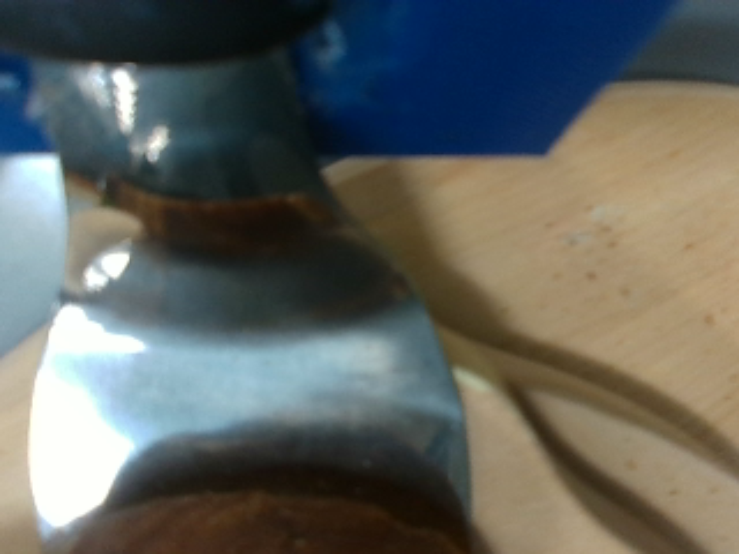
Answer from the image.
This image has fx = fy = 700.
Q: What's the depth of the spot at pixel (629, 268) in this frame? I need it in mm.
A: approx. 103 mm
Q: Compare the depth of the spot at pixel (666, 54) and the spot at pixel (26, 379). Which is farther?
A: the spot at pixel (666, 54)
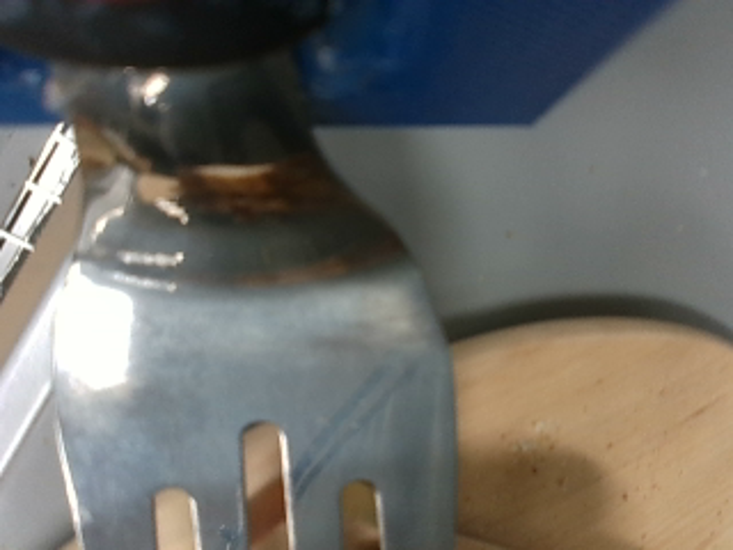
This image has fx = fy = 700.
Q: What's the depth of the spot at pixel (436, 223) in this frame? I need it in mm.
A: approx. 132 mm
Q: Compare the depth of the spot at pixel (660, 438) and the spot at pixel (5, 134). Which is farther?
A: the spot at pixel (5, 134)
